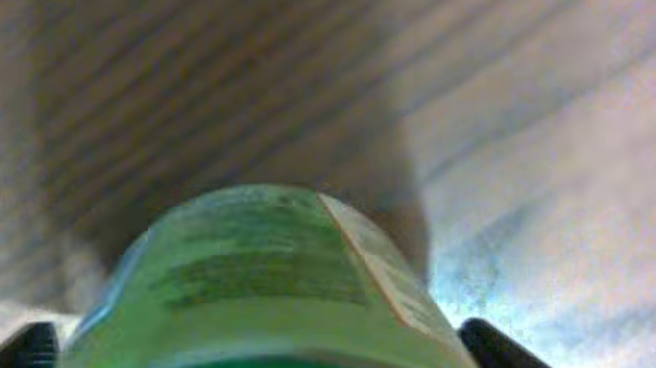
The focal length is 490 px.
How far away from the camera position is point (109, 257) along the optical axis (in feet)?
0.337

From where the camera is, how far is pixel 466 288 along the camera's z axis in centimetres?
11.6

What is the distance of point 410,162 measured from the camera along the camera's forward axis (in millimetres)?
106

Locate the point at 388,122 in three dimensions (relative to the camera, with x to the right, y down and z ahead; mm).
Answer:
(12, -13, 103)

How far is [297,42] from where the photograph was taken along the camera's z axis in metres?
0.097

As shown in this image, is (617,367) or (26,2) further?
(617,367)

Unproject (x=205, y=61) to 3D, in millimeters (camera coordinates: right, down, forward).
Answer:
(-24, -24, 95)

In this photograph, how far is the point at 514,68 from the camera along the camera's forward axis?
4.09 inches

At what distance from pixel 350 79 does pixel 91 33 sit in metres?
0.052

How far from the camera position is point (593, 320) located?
0.400ft

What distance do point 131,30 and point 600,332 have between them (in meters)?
0.125

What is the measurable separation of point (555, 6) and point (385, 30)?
3.3 cm

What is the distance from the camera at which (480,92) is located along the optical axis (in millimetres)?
104

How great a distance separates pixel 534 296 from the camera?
0.118 meters

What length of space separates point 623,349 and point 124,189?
0.122m

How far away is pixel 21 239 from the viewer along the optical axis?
9.9cm

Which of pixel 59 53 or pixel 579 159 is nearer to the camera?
pixel 59 53

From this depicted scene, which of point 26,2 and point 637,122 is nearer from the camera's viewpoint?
point 26,2

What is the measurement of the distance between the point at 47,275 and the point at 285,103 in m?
0.065

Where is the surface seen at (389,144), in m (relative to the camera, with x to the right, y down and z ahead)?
(0.012, -0.008, 0.104)

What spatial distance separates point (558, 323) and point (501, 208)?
3.3cm
